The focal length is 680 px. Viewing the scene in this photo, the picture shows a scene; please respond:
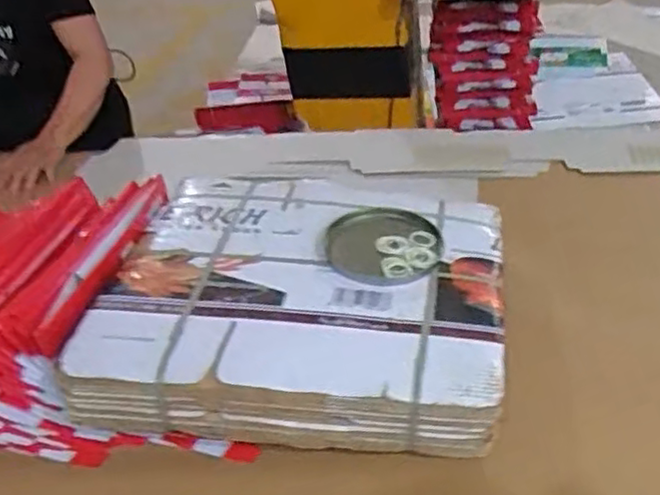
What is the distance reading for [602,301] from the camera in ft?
3.31

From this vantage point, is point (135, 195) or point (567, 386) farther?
point (135, 195)

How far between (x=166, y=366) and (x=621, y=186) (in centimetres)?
87.0

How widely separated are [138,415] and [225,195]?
1.325 feet

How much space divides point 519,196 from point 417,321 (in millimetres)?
519

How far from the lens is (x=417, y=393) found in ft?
2.52

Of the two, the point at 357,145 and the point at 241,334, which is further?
the point at 357,145

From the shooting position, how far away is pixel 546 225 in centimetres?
118.0

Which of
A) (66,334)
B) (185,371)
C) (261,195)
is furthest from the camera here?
(261,195)

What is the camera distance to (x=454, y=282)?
0.92m

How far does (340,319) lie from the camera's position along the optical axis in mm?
870

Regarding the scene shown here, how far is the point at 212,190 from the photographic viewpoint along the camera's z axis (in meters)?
1.15

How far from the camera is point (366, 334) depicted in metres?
0.84

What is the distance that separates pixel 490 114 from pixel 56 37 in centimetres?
147.3

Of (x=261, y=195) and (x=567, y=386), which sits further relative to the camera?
(x=261, y=195)

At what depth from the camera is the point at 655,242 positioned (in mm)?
1062

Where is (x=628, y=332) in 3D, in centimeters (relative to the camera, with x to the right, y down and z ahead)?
(44.3, 12.5, 94.7)

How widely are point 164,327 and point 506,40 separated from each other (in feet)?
6.24

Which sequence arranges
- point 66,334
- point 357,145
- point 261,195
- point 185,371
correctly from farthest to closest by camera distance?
point 357,145 → point 261,195 → point 66,334 → point 185,371

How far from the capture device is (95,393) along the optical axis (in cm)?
84.7

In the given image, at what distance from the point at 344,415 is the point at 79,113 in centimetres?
133.6

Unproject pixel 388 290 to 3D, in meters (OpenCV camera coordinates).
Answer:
(0.080, 0.058, 0.911)

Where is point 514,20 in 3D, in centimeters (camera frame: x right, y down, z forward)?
(63.2, -77.3, 229.9)
